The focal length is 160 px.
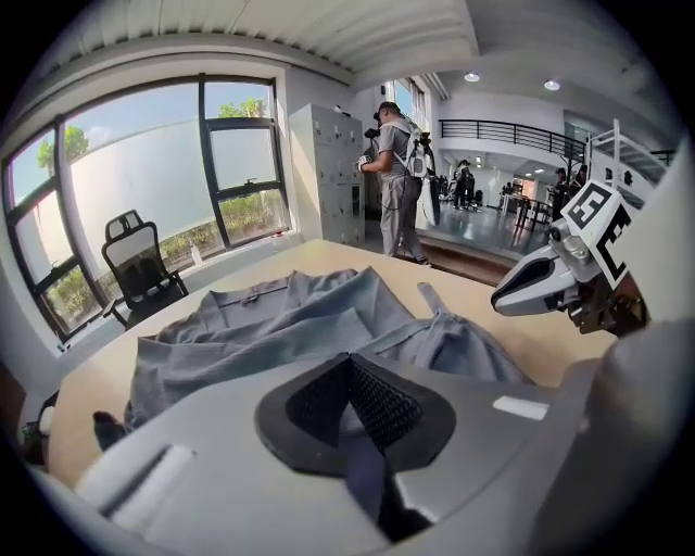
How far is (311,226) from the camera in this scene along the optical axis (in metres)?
1.969

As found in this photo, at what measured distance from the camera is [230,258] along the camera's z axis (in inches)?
62.23

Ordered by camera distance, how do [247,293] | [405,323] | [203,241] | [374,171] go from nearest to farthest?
[405,323]
[247,293]
[374,171]
[203,241]

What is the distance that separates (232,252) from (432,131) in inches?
290.06

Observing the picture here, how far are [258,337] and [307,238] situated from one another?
2.011 metres

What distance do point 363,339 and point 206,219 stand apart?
2.173 metres

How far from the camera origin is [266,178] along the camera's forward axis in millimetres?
1853

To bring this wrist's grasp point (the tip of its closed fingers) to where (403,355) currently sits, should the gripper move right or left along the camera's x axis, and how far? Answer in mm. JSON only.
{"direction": "right", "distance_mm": 63}

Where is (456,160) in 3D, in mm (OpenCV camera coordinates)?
(4059, -4208, 4593)

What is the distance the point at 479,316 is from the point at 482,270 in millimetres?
1919

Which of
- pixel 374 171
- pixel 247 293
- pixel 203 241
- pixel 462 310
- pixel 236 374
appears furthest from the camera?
pixel 203 241

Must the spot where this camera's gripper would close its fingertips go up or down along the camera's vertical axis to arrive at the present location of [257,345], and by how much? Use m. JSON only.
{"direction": "down", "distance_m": 0.033}

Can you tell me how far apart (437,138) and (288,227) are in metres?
6.564

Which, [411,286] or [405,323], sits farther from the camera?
[411,286]

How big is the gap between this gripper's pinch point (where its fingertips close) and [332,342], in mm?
103

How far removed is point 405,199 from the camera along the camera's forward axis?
136.3cm

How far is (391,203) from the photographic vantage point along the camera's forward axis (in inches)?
55.32

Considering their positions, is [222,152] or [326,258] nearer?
[326,258]

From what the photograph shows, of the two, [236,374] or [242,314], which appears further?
[242,314]

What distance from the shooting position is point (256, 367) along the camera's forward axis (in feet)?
0.526

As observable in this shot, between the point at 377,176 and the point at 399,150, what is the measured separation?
5.033ft

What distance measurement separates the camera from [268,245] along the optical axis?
1846 mm

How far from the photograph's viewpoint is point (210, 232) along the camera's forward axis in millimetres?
1565

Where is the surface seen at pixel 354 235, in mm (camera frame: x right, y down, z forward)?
(126, -574, 2326)

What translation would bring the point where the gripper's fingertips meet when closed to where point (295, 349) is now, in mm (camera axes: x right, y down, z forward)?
(-68, 37, 74)

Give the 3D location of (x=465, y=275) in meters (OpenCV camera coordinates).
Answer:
(1.295, 0.006, 1.548)

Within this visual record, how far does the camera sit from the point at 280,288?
0.338 m
